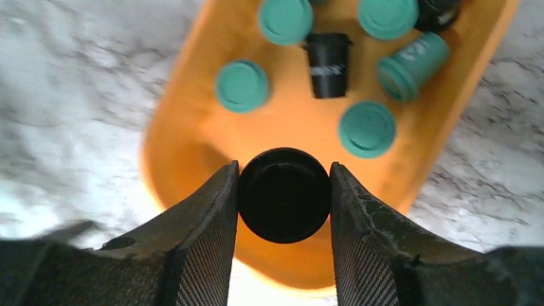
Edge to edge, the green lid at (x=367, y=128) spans 0.034 m.
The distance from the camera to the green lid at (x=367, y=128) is 0.232 m.
